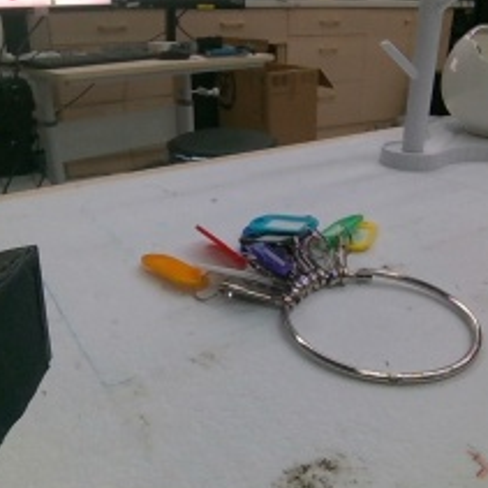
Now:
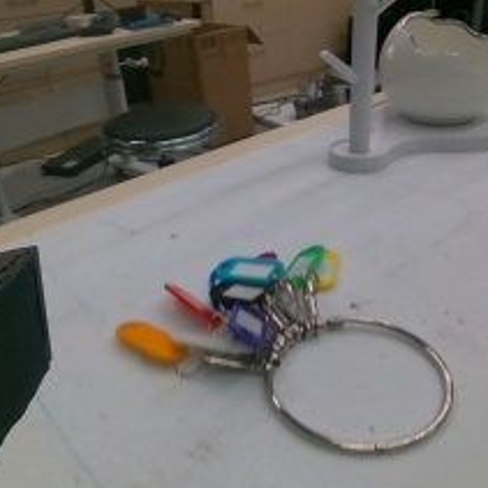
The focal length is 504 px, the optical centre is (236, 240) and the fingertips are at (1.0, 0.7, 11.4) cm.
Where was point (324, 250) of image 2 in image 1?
[363, 221]
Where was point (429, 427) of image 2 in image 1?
[451, 366]
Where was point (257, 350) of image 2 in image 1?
[278, 281]
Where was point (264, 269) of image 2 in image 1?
[298, 224]
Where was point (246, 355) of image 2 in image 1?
[266, 286]
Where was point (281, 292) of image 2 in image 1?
[311, 243]
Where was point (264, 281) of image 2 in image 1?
[296, 231]
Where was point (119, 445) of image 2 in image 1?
[124, 345]
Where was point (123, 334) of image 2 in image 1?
[148, 261]
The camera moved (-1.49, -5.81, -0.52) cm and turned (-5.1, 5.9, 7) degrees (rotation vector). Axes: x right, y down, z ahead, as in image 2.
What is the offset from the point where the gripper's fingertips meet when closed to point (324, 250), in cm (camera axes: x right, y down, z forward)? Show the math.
In image 1: (363, 221)
Lens distortion: small
Corrected for the turn = (363, 221) rotated by (5.1, -5.9, -7) degrees = (304, 165)
Shift in y = 165 − 250 = -85 px
Pixels from centre = 165 − 240 = -75 px
Depth = (focal length × move down − pixels from centre × move ahead) / shift = (504 × (-5.81) − (-75) × (-0.52)) / (-85) = (-2928.24 − 39) / (-85) = -2967.24 / (-85) = 34.9 cm
Right of the camera = (x − centre x) × depth / focal length = (324 − 236) × 34.9 / 504 = 6.1 cm
Down from the camera = (y − centre y) × depth / focal length = (250 − 240) × 34.9 / 504 = 0.7 cm
From the fingertips = (right, down, depth) − fingertips = (6.1, 0.7, 34.9) − (1.0, 0.7, 11.4) = (5.1, 0.0, 23.5) cm
Is that point where the fingertips would close? no
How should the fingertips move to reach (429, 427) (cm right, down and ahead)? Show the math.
In image 1: (451, 366)
Lens distortion: small
Corrected for the turn = (451, 366) rotated by (5.1, -5.9, -7) degrees = (400, 293)
Shift in y = 293 − 427 = -134 px
Pixels from centre = 293 − 240 = 53 px
Depth = (focal length × move down − pixels from centre × move ahead) / shift = (504 × (-5.81) − 53 × (-0.52)) / (-134) = (-2928.24 − (-27.56)) / (-134) = -2900.68 / (-134) = 21.6 cm
Right of the camera ≈ 8.4 cm
Down from the camera ≈ 8.1 cm
From the fingertips = (right, down, depth) − fingertips = (8.4, 8.1, 21.6) − (1.0, 0.7, 11.4) = (7.4, 7.4, 10.2) cm
Is that point where the fingertips would close? no
